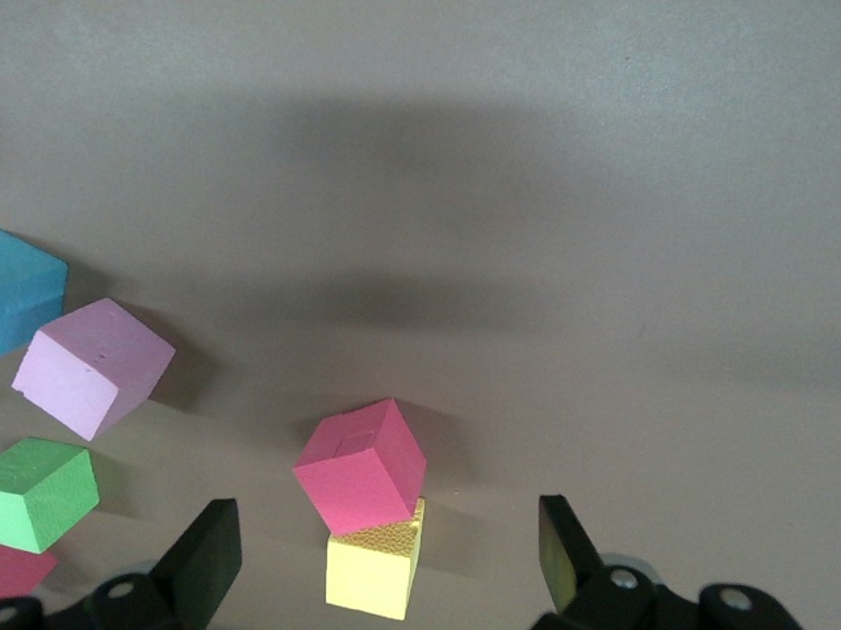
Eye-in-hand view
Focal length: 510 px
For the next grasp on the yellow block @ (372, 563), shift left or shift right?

left

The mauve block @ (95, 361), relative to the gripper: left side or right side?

Left, that's it.

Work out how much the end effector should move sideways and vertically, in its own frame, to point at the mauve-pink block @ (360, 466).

Go 1.0 inches to the left and 2.0 inches down.

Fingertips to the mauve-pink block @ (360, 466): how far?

The gap is 6.1 inches.

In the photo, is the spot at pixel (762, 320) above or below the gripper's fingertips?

The spot at pixel (762, 320) appears above the gripper's fingertips in the photo.

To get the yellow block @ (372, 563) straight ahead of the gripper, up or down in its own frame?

To aim directly at the yellow block @ (372, 563), the end effector must shift, in its own frame, down.

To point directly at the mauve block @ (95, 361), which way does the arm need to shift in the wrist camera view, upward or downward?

Move up in the image.

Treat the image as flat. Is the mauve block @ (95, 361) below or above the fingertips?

In the image, the mauve block @ (95, 361) is above the fingertips.

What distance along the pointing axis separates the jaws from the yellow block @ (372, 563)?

6.6 inches in the pointing direction.

